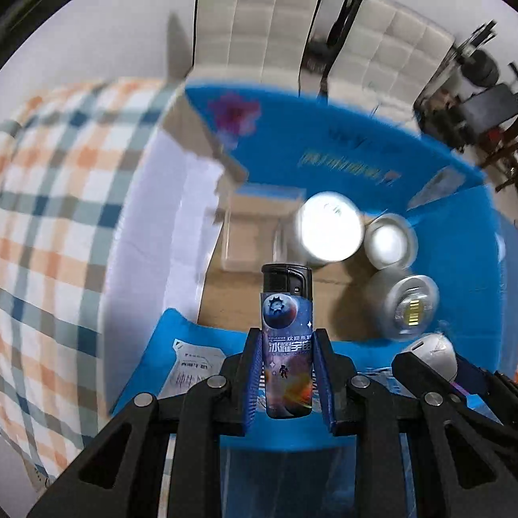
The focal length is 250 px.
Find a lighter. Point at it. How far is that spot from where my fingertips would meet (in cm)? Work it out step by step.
Where the fingertips would meet: at (285, 335), depth ≈ 13.1 cm
Lighter: at (287, 342), depth ≈ 11.0 cm
Ahead = object depth − fingertip depth = 11.0 − 13.1 = -2.1 cm
Right of the fingertips ≈ 0.1 cm
Down from the fingertips ≈ -0.2 cm
Total distance = √(ahead² + right² + down²) = √((-2.1)² + 0.1² + (-0.2)²) = 2.1 cm
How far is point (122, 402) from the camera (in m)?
0.117
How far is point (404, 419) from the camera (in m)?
0.063
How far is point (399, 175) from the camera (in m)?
0.225
